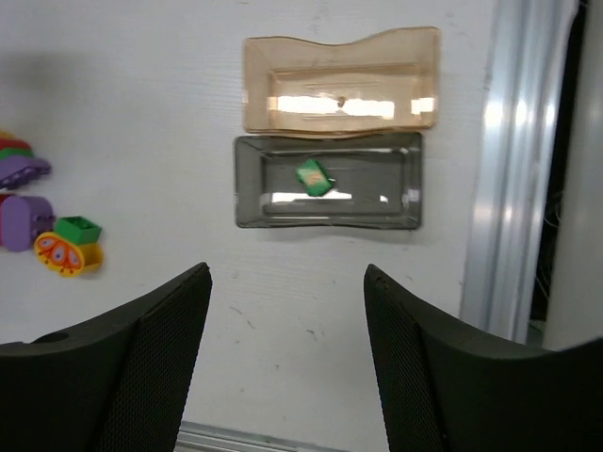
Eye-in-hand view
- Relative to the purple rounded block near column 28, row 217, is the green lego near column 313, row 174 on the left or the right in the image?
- Right
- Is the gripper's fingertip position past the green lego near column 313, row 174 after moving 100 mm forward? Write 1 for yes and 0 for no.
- 0
